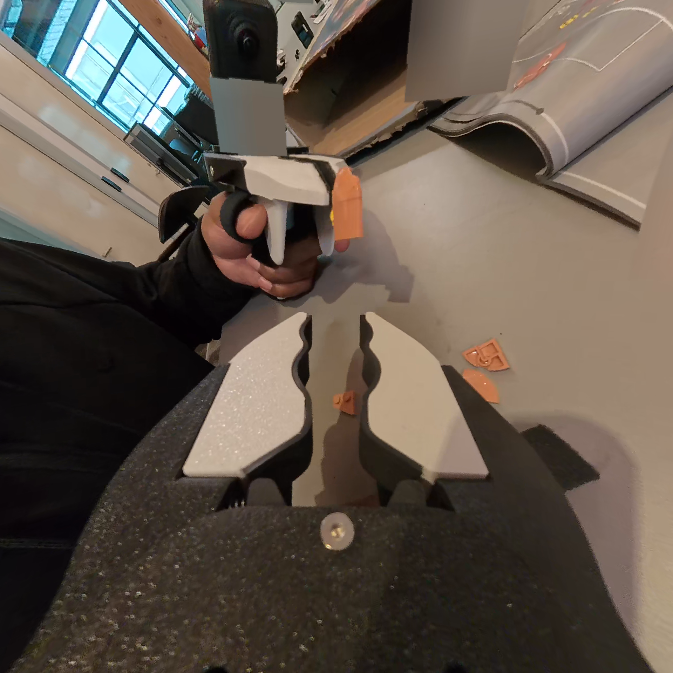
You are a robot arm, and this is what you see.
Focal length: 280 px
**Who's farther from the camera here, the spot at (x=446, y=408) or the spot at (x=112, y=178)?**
Probably the spot at (x=112, y=178).

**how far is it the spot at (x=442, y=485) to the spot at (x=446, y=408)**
~2.3 cm

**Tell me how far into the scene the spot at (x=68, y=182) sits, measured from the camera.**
231.3 cm, roughly.

